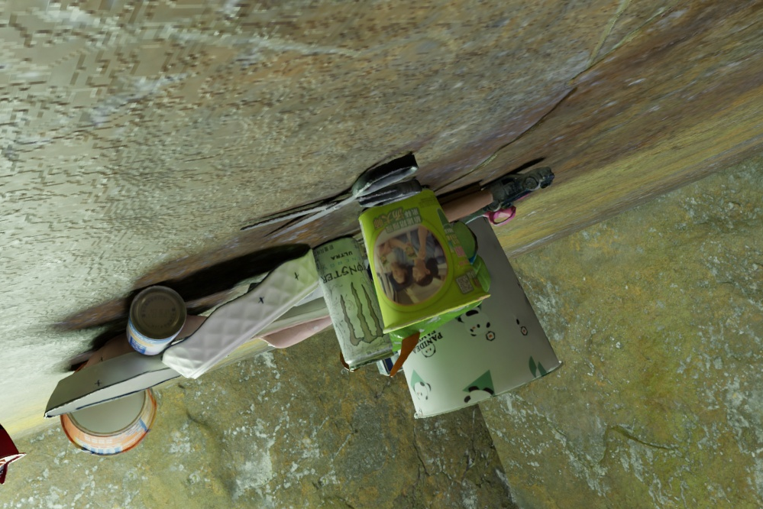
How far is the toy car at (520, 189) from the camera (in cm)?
81.0
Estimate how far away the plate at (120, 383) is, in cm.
87.3
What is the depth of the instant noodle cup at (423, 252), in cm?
70.0
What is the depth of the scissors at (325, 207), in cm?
58.8
